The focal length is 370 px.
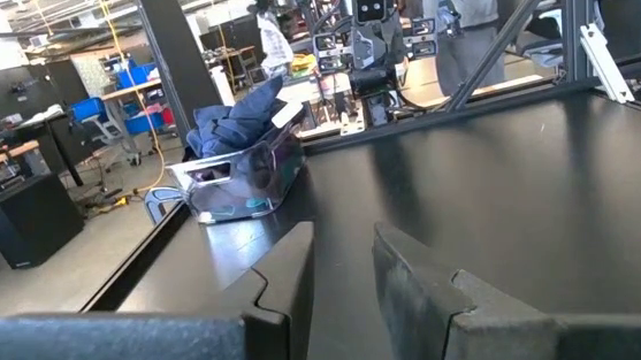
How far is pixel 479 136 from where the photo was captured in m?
0.60

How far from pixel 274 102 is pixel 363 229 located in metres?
0.25

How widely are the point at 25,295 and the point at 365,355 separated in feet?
10.46

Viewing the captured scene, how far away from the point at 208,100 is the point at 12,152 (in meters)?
1.75

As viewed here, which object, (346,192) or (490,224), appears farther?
(346,192)

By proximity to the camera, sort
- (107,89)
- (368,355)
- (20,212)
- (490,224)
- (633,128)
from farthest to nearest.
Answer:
(107,89)
(20,212)
(633,128)
(490,224)
(368,355)

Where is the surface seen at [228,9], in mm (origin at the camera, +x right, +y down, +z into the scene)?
(-1241, -2294, 4956)

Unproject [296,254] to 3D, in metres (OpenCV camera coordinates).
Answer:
(-0.005, 0.016, 0.082)

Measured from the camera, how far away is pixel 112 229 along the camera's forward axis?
3.24m

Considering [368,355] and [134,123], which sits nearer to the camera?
[368,355]

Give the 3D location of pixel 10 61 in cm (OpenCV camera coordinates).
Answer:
(-345.8, -132.4, 404.2)

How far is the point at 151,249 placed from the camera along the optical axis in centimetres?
54.8

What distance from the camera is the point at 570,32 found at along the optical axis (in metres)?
0.64

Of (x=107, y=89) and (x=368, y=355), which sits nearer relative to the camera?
(x=368, y=355)

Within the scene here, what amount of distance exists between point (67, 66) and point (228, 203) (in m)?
4.85

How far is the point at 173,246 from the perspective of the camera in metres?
0.55

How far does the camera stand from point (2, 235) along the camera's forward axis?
2.90 meters

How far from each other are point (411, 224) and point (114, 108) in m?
5.15

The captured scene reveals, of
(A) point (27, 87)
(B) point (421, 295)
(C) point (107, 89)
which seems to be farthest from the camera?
(C) point (107, 89)

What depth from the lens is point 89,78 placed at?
4478 millimetres

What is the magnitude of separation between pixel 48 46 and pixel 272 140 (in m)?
5.08

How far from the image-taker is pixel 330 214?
50.2 centimetres

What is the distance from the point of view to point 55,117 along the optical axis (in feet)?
12.47
